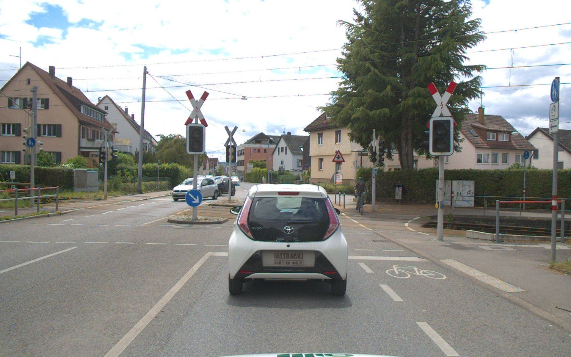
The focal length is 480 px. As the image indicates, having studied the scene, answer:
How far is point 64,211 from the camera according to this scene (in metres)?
20.4

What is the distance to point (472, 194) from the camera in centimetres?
2567

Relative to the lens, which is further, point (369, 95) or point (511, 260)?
point (369, 95)

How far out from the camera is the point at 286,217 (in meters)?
7.17

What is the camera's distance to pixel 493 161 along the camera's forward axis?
5925cm

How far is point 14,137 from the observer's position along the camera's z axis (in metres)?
52.3

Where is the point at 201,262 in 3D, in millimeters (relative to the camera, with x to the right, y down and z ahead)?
(-1635, 1536, 8878)

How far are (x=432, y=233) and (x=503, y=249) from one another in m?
4.98

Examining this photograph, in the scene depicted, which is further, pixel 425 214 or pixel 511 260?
pixel 425 214

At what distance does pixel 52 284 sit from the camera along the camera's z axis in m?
6.92

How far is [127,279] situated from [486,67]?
24.4 metres

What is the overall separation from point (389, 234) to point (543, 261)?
571 cm

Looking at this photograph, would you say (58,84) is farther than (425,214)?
Yes

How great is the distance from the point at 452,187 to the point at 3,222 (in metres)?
20.9

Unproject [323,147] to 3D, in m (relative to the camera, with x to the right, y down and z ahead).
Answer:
(3.86, -3.05, 55.17)

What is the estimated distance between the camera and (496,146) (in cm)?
5840

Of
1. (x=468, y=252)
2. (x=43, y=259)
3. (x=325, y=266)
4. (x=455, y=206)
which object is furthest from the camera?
(x=455, y=206)

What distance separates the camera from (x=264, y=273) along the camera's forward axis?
238 inches

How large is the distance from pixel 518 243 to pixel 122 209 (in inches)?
691

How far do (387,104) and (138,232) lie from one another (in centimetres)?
1617

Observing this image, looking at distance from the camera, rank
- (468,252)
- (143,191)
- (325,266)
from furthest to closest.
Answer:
1. (143,191)
2. (468,252)
3. (325,266)

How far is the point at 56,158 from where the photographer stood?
53.3m

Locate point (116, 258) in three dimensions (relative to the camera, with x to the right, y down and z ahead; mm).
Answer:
(-3320, 1508, 9161)
